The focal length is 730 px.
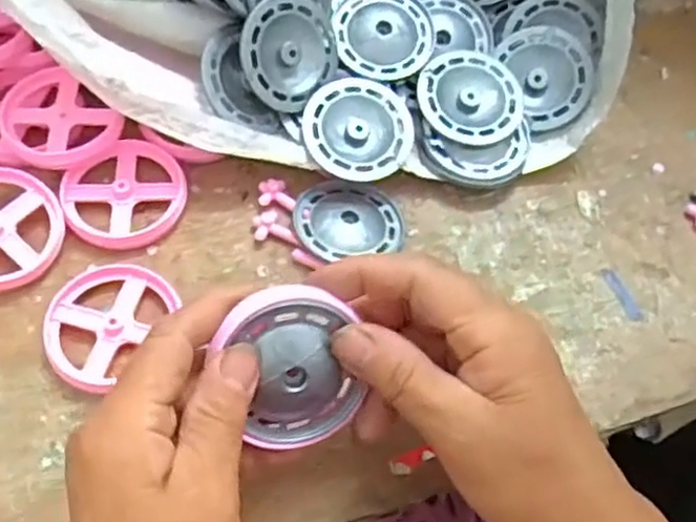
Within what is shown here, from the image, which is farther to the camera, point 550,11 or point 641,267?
point 550,11

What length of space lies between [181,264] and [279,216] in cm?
5.7

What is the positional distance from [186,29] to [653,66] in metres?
0.286

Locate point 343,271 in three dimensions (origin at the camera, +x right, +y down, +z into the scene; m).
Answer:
(-0.002, 0.004, 0.270)

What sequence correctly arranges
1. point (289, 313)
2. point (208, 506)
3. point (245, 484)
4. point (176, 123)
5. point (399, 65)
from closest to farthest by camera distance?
point (208, 506), point (289, 313), point (245, 484), point (176, 123), point (399, 65)

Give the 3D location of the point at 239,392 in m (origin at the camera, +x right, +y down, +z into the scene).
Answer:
(-0.038, 0.046, 0.252)

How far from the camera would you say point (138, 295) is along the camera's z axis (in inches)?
13.73

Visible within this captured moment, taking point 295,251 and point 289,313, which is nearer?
point 289,313

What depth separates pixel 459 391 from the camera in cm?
25.5

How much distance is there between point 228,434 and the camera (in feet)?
0.792

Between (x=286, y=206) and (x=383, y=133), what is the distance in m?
0.064

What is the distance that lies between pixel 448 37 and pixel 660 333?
0.631 feet

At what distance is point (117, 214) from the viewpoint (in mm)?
370

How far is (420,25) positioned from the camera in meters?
0.410

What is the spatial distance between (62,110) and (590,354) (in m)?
0.299

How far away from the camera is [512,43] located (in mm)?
421

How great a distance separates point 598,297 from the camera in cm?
37.4

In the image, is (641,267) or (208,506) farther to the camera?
(641,267)

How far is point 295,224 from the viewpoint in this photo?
0.374 meters

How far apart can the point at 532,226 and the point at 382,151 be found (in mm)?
89

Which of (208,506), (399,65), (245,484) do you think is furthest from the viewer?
(399,65)

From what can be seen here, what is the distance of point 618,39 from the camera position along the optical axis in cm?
39.2

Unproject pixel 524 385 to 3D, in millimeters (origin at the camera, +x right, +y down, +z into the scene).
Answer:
(58, 42, 246)
